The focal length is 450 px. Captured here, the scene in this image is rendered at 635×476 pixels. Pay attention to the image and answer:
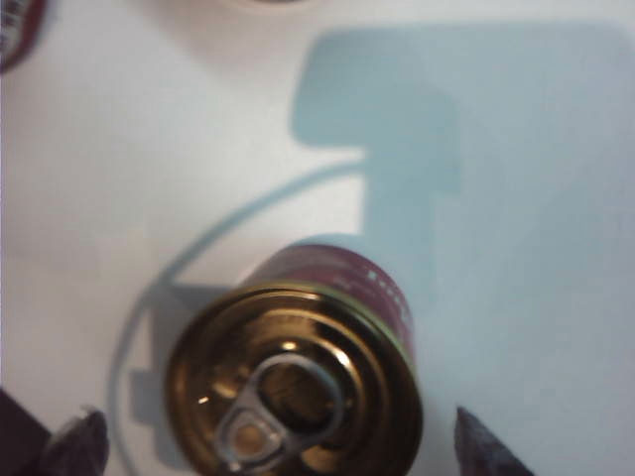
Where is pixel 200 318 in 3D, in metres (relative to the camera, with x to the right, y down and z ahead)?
(-0.027, 0.018, 0.100)

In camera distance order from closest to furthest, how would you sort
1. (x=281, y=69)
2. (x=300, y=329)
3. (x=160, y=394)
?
(x=300, y=329), (x=281, y=69), (x=160, y=394)

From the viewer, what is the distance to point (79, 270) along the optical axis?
5.64 inches

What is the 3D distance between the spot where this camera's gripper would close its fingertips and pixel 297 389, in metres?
0.006

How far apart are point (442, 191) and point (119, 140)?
9.3 centimetres

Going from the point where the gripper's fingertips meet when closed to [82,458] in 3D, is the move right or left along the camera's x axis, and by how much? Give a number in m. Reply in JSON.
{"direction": "left", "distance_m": 0.036}

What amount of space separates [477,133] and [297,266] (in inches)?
2.27

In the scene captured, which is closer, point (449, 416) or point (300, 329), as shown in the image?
point (300, 329)

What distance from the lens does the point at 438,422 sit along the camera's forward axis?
0.14 metres

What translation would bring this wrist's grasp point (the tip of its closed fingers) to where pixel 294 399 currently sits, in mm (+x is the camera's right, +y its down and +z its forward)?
(3, -1, 4)

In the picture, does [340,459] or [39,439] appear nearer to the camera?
[340,459]

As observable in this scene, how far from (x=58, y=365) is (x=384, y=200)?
122 mm

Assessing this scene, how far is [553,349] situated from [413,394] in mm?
53

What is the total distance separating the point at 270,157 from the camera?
126 millimetres

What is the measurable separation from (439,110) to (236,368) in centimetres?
8.1

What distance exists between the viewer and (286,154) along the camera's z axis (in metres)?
0.12

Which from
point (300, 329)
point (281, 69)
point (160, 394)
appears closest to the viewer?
point (300, 329)

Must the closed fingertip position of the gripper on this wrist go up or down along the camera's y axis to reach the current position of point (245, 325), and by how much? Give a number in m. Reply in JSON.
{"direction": "up", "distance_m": 0.018}

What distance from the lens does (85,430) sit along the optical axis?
86 mm

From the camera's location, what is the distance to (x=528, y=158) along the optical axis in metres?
0.12

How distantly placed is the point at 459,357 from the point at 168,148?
0.10m

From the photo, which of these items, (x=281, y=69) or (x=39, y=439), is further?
(x=39, y=439)

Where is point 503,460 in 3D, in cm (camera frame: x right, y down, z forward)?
(3.2, 4.0, 8.1)

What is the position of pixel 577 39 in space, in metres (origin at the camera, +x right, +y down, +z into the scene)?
(0.061, -0.047, 0.108)

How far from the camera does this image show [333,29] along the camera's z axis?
0.12 m

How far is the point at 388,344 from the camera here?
0.10m

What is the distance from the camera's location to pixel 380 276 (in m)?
0.12
